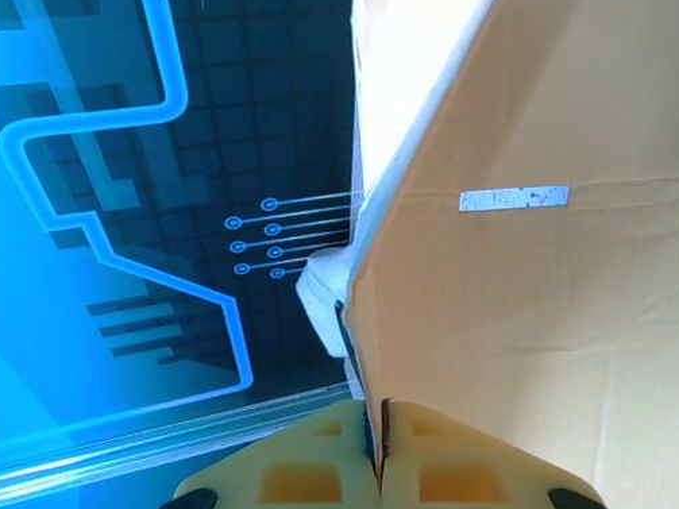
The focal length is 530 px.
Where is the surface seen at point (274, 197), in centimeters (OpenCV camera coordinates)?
(-6.5, -5.8, 54.2)

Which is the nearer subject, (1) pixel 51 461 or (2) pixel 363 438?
(2) pixel 363 438

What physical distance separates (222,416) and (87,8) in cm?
62.7

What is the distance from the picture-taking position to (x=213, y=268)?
59.8 centimetres

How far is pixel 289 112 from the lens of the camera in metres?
0.472

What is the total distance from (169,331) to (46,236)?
0.646 feet

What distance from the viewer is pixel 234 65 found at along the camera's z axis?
0.428 metres

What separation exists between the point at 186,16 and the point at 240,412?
0.617m

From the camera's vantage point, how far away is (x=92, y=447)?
0.808 meters

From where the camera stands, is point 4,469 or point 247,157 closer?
point 247,157

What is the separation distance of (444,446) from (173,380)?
2.381ft

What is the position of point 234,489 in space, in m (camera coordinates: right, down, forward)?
(-0.012, 0.028, 0.065)

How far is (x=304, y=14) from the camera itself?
1.341 feet

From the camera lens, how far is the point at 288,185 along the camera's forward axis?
533mm

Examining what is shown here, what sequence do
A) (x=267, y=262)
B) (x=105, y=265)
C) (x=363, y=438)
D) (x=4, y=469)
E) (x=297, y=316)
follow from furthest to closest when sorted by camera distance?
(x=4, y=469) → (x=297, y=316) → (x=267, y=262) → (x=105, y=265) → (x=363, y=438)

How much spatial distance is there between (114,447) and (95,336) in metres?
0.261

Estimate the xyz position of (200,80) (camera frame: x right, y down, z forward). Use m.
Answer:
(-0.112, -0.141, 0.431)

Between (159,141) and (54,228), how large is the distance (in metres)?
0.141

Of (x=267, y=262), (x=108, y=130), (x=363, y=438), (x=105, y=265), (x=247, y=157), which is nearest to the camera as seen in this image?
(x=363, y=438)

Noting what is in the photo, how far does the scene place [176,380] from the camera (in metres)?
0.745

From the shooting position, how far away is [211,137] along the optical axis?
47.3 centimetres

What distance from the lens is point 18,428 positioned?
0.737 m

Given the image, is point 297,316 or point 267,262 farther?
point 297,316
